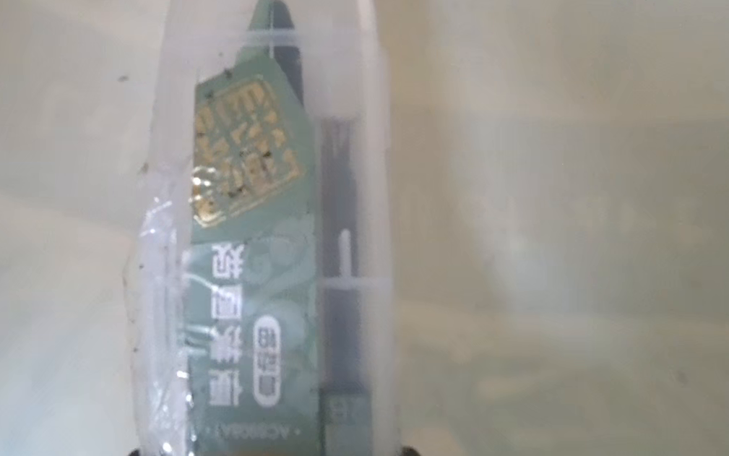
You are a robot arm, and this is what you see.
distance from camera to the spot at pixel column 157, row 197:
8.3 centimetres
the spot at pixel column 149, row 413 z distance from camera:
8.0 centimetres
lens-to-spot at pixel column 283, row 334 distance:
8.2 centimetres
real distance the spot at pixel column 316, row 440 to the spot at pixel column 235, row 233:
3.4 centimetres
